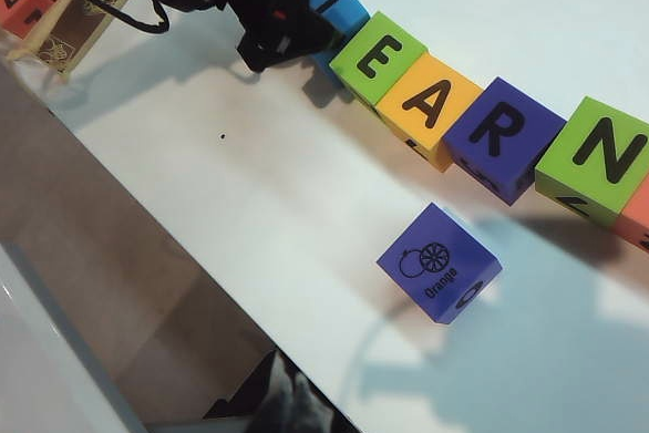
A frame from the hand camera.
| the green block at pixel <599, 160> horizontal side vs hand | Right |
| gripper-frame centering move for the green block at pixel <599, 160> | 15.2 centimetres right and 4.9 centimetres down |
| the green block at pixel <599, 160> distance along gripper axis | 19.6 centimetres |
